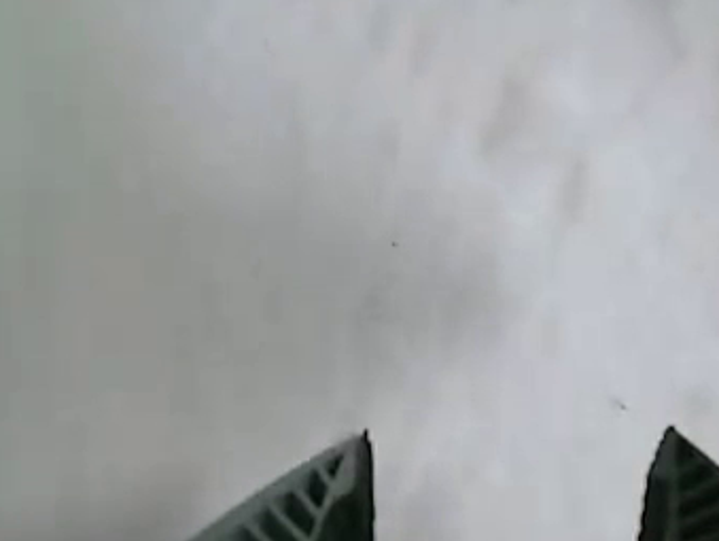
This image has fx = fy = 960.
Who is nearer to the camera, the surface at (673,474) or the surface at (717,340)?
surface at (673,474)
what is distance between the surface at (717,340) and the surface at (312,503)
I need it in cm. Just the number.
6.8
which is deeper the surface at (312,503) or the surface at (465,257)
surface at (465,257)
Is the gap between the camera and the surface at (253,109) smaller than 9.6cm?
no
